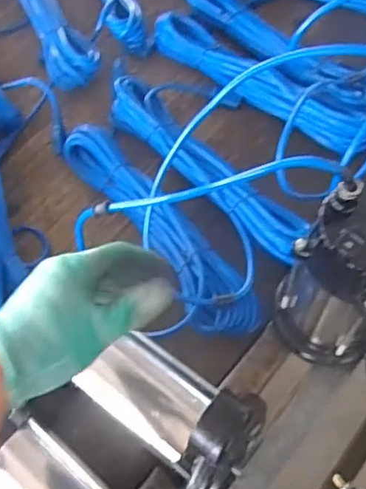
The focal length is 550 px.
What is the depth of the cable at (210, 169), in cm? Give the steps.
Opposite edges: (113, 89), (293, 242)
Actual size ≈ 31.0 cm
Size in pixels = √((293 − 113)² + (242 − 89)²) = 236 px
Depth = focal length × actual size / size in pixels = 550 × 31.0 / 236 = 72.2 cm
